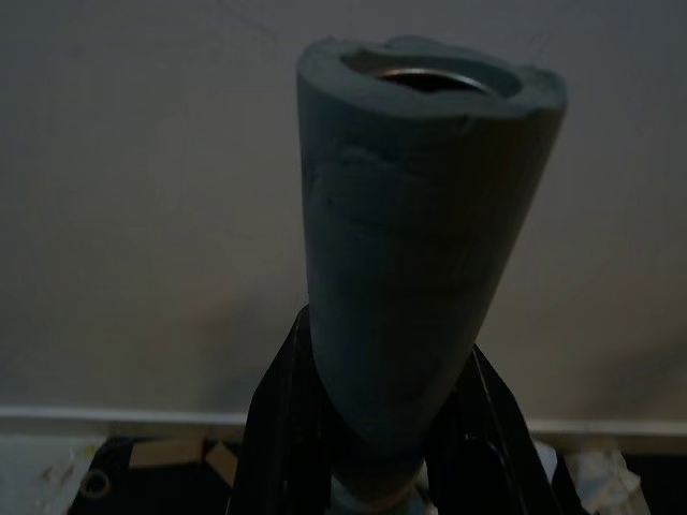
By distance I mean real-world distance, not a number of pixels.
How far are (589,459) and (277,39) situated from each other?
31.38 inches

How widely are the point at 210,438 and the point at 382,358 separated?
83.6cm

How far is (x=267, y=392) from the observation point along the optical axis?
0.226ft

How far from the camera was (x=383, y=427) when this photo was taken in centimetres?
6.7

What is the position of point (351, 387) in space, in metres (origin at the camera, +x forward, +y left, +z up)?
(0.063, -0.001, -0.019)

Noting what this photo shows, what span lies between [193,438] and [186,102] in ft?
2.191

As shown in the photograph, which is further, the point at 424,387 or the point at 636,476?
the point at 636,476

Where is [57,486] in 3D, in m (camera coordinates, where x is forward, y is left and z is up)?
(0.756, 0.503, -0.396)

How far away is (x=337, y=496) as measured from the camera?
0.275ft

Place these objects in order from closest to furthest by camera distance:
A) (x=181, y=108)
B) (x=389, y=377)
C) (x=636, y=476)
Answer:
(x=389, y=377) < (x=181, y=108) < (x=636, y=476)

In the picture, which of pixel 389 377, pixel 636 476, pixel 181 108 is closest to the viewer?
pixel 389 377

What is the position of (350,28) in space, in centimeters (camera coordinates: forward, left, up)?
(27.5, -0.2, 14.5)

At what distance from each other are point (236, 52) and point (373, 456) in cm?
28.6

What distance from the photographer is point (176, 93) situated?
31.5 centimetres

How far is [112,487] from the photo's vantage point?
75.4cm

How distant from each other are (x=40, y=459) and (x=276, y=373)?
959mm

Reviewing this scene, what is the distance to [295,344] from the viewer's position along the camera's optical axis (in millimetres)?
74

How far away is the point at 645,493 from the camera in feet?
2.341

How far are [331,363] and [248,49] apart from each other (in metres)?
0.279

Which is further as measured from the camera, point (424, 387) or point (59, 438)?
point (59, 438)

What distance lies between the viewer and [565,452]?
29.31 inches

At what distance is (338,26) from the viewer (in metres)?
0.274
